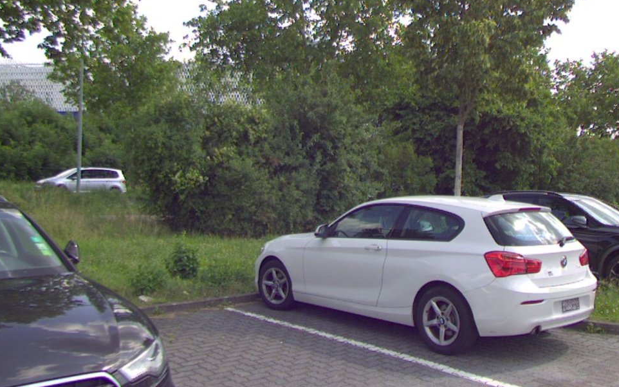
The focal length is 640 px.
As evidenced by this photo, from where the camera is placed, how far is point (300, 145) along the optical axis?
15732mm

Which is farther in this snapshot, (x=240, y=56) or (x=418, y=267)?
(x=240, y=56)

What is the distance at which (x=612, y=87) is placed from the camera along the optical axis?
47415 millimetres

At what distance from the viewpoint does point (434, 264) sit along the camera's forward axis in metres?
6.05

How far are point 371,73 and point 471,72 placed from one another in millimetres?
17862

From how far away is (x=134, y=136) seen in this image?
48.8 feet

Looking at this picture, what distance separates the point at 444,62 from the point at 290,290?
153 inches

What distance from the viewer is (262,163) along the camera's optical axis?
605 inches

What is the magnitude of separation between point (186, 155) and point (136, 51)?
28.1 m

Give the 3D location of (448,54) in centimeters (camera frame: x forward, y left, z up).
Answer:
(915, -201, 192)

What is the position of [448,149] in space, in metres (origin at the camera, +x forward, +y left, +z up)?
(20.75, -4.55, 1.38)

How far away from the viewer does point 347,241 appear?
23.2ft

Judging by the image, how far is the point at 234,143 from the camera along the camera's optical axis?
15.6 m

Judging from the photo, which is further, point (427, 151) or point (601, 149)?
point (601, 149)

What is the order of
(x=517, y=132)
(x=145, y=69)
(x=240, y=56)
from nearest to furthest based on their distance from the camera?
(x=517, y=132), (x=240, y=56), (x=145, y=69)

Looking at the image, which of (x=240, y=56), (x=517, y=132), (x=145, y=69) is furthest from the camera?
(x=145, y=69)

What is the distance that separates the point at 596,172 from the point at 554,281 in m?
21.7

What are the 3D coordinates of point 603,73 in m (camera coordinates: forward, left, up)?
(48.60, -22.76, 8.94)

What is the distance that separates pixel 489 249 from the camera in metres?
5.73

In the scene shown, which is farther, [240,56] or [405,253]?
[240,56]

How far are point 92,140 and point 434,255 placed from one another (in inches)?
2027

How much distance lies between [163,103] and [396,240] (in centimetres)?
1002

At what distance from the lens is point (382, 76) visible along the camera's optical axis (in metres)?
25.9
